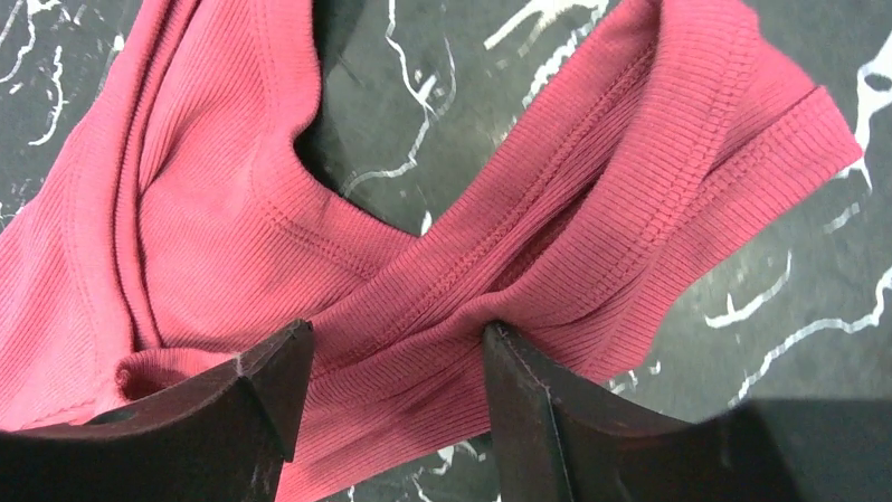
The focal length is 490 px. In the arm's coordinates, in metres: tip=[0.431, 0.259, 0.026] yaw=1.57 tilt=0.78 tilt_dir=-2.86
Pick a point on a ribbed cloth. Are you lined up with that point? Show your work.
Ribbed cloth: at (180, 243)
Where the gripper would land, going straight down: (394, 330)
Gap right in the picture ≈ -0.079 m
Gap up in the picture ≈ 0.025 m
Picture right, in the arm's axes = (cos(yaw), sin(yaw)) = (cos(1.57), sin(1.57)) = (0.001, 1.000)
Picture up, in the arm's axes = (-sin(yaw), cos(yaw)) = (-1.000, 0.001)
Move = gap right × picture right + gap up × picture up = -0.079 × (0.001, 1.000) + 0.025 × (-1.000, 0.001) = (-0.025, -0.079) m
Goal = tip + move = (0.431, 0.259) + (-0.025, -0.079) = (0.406, 0.180) m
Distance to move = √((-0.025)² + (-0.079)²) = 0.083 m
Lined up (within 0.02 m)? 0.083 ≥ 0.02, so no
